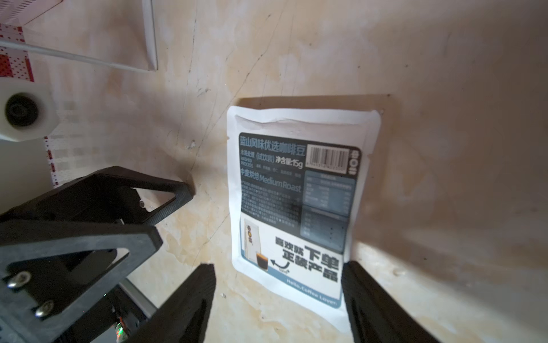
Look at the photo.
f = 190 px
What's the depth to the spot at 210,221 in mm? No need to be exact. Don't use digits. one hundred eighty-four millimetres
Any idea how far the spot at 154,146 is from the spot at 198,185 in mm? No need to be exact. Don't use digits. seventy-five millimetres
What depth would a depth sensor at the camera report for the spot at 460,79 in mm? No need to be exact. Don't use digits. eighty millimetres
From the camera's point of view, is the spot at 367,262 more than 200 millimetres away? no
Estimate how far from the lens the spot at 198,185 is. Give it in mm. No need to be exact. Don't use digits. one hundred eighty-four millimetres
Work out how far the spot at 389,258 is from the camera's viewpoint. Give it in mm. No need to be exact. Don't use digits. one hundred eight millimetres
